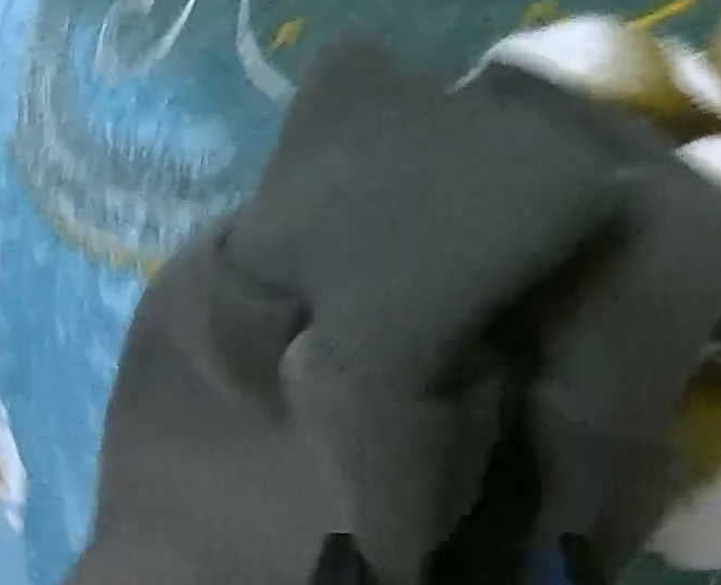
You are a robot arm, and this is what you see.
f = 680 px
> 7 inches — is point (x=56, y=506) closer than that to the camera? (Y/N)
N
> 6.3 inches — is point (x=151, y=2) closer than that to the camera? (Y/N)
N
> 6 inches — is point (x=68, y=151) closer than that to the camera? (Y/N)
N
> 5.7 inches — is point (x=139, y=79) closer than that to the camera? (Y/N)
N
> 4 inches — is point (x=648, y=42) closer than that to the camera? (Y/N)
N
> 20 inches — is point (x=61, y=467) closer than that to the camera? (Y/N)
Y
